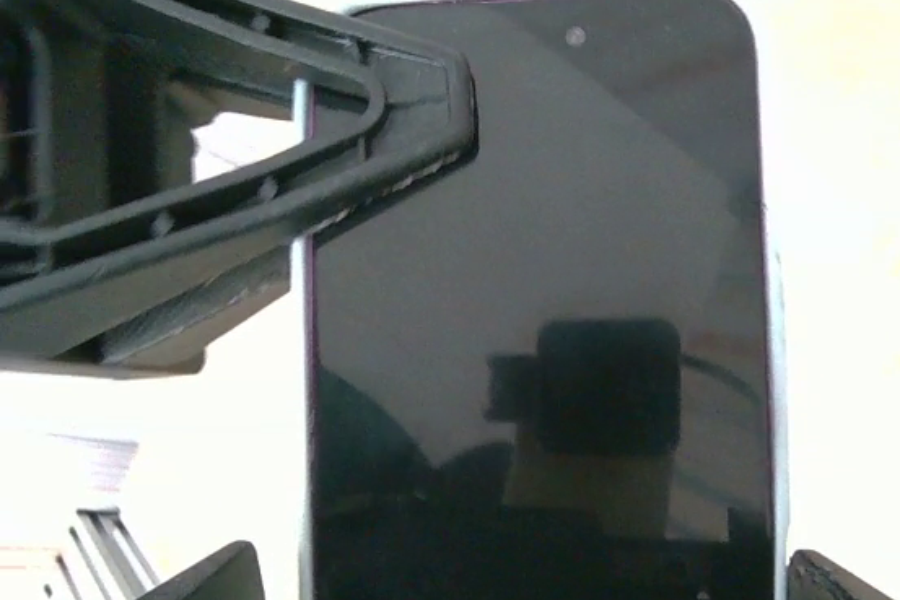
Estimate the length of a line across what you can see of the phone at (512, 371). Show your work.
Real size ≈ 6.6 cm
Edges: (315, 373), (777, 370)
Apparent size = √((777 − 315)² + (373 − 370)²) = 462 px
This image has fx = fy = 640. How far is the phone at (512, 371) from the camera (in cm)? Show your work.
Distance from the camera = focal length × real size / apparent size = 640 × 6.6 / 462 = 9.1 cm
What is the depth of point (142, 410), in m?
0.608
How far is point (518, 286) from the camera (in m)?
0.094
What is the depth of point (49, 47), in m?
0.093
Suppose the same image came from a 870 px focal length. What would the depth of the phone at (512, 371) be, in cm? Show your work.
Distance from the camera = focal length × real size / apparent size = 870 × 6.6 / 462 = 12.4 cm
